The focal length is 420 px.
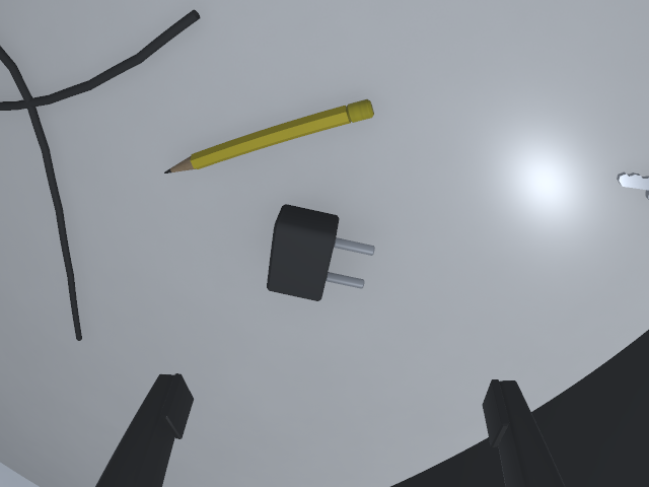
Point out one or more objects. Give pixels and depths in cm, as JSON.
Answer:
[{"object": "pencil", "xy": [277, 135], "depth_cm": 15.6}, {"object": "charger", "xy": [307, 253], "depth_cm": 16.9}]

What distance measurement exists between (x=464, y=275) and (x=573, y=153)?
76mm

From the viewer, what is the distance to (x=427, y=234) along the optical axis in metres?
0.180

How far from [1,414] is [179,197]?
1.557 ft

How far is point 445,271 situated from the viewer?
7.48 inches

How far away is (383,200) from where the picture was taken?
0.173 metres

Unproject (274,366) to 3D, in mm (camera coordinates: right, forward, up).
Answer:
(-31, 244, -74)

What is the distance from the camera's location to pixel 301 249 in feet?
0.553

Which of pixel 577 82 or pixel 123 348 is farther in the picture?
pixel 123 348

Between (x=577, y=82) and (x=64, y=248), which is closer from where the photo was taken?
(x=577, y=82)

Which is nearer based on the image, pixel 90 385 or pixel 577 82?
pixel 577 82

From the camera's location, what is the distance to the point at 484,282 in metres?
0.191

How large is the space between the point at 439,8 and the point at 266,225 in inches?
4.59

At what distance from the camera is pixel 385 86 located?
0.481 feet

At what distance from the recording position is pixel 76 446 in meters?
0.388

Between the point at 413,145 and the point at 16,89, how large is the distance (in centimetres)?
19.4

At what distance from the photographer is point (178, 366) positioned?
10.14 inches

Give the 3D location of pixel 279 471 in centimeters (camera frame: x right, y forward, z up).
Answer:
(-4.3, 33.1, -20.1)
